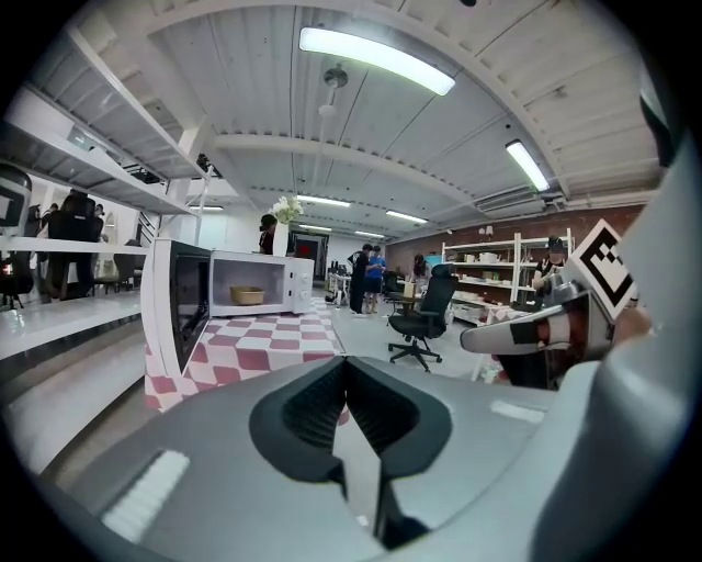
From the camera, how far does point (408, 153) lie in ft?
7.076

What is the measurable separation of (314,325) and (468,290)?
4.261 meters

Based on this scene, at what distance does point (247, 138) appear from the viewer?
179.0cm

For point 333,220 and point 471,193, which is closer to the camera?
point 471,193

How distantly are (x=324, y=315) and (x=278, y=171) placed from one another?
342.6cm

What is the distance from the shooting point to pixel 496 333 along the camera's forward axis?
0.381ft

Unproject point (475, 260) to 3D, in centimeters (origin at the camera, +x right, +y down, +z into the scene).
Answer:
(296.6, -40.5, 328.6)

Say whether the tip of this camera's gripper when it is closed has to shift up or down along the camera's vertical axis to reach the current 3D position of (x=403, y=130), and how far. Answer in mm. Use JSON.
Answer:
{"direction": "up", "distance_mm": 2011}

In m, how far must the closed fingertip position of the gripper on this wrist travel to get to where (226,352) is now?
0.441

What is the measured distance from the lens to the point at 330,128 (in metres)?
1.808

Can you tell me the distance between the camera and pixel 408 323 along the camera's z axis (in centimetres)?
173.8

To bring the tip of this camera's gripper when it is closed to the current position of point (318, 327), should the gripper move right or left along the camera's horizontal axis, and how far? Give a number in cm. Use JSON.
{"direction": "left", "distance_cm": 11.9}

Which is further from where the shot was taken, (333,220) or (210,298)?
(333,220)

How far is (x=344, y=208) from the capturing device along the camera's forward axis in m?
4.348

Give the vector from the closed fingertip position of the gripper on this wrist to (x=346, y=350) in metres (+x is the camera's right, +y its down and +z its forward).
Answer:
(-0.033, 0.848, 1.837)

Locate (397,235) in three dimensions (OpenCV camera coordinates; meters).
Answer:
(1.644, -1.417, 5.270)

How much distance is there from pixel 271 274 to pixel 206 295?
0.277 metres

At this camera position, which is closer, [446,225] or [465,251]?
[465,251]

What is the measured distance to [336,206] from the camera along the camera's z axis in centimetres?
431.8

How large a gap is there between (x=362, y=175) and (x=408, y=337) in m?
2.952

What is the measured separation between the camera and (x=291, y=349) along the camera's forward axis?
40.7 centimetres

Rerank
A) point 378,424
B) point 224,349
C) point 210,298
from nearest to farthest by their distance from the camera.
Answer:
point 378,424 → point 224,349 → point 210,298

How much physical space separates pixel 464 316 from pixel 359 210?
380.4 centimetres

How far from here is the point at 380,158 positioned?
233.2 centimetres

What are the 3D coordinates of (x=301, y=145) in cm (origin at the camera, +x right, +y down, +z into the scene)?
(-69.3, -196.4, 201.2)

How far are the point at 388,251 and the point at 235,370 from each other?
561.8cm

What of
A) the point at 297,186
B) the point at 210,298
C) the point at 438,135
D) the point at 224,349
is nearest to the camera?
the point at 224,349
